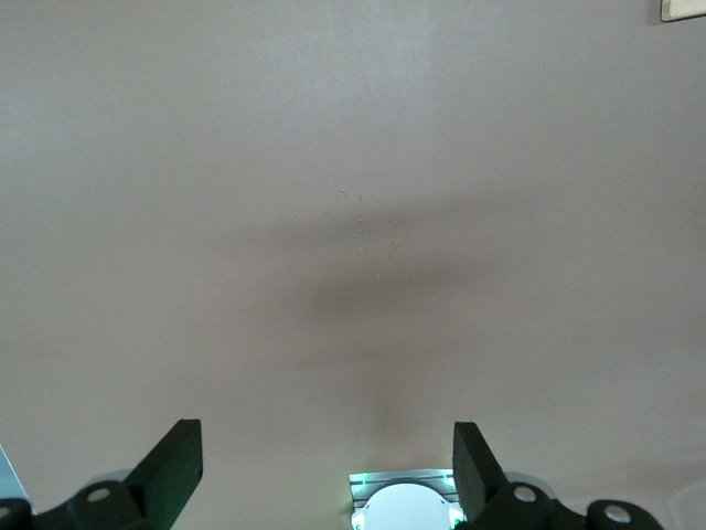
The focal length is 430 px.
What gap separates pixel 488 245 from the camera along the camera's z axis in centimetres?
56.3

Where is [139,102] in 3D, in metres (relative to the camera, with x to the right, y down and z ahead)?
(-0.268, -0.207, 0.523)

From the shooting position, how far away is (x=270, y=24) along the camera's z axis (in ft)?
1.601

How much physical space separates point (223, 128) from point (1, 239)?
1.184ft

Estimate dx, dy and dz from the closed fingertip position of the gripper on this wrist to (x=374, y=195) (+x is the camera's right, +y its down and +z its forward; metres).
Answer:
(0.033, -0.157, 0.384)

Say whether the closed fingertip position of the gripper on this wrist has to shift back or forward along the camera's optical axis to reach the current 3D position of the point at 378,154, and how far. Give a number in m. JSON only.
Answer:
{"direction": "forward", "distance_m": 0.366}

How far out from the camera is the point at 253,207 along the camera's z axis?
56.1 cm

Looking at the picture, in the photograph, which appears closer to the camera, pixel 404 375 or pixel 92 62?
pixel 92 62

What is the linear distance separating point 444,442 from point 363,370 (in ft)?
0.591

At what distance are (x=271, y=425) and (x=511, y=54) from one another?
61.4 cm

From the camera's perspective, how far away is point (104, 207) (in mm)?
570

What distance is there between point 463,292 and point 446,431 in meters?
0.234

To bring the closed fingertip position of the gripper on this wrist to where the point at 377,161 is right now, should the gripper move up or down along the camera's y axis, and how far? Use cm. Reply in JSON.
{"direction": "up", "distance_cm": 19.7}

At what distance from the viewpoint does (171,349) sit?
63.8 cm

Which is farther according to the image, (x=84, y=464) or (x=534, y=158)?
(x=84, y=464)

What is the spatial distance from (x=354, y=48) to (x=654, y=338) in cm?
56.0

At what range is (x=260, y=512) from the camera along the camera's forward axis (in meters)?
0.740

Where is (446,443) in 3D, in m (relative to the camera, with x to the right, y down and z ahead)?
(0.141, 0.273, 0.671)

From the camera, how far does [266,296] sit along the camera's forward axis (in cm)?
60.2

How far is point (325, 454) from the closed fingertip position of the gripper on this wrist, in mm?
578

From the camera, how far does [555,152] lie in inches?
20.49

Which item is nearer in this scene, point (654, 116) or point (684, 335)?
point (654, 116)

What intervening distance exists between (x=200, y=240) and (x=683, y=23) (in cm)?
62.7

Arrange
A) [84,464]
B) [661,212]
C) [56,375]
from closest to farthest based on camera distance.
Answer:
1. [661,212]
2. [56,375]
3. [84,464]

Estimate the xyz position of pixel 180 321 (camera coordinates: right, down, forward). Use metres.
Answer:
(-0.257, 0.076, 0.622)

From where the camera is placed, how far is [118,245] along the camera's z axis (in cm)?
58.7

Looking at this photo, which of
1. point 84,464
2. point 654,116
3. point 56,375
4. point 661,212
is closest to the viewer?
point 654,116
